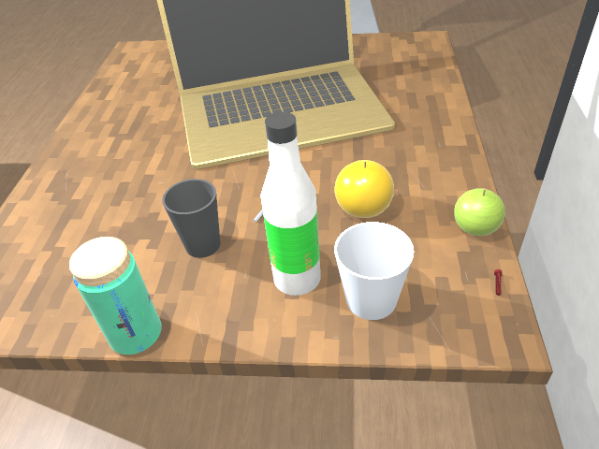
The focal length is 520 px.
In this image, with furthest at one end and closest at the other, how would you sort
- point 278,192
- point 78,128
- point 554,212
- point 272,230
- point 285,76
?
point 554,212
point 285,76
point 78,128
point 272,230
point 278,192

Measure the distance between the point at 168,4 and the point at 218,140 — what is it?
26.4 cm

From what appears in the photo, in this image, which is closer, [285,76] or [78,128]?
[78,128]

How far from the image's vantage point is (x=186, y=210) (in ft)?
2.284

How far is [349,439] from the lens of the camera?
4.361 feet

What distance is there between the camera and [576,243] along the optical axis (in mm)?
1209

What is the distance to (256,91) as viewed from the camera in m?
0.977

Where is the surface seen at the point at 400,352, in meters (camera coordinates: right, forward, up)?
(0.110, 0.574, -0.140)

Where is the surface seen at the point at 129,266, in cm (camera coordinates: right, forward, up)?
(-17.2, 52.9, -4.2)

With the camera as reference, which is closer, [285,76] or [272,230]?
[272,230]

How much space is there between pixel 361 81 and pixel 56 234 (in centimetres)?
58.9

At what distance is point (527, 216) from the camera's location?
1.860 metres

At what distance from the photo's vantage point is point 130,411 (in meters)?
1.424

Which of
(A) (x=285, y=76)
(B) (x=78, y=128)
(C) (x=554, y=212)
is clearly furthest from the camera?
(C) (x=554, y=212)

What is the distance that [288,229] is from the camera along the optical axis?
0.562 m

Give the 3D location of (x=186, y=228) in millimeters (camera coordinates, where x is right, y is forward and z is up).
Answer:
(-140, 649, -5)

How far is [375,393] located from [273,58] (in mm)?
915

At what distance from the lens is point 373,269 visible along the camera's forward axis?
0.634m

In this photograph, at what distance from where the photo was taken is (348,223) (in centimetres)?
72.5

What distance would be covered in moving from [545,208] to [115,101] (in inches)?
43.38

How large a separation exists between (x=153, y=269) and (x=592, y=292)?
935 millimetres

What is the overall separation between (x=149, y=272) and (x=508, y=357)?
1.459 feet

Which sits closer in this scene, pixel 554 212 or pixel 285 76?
pixel 285 76
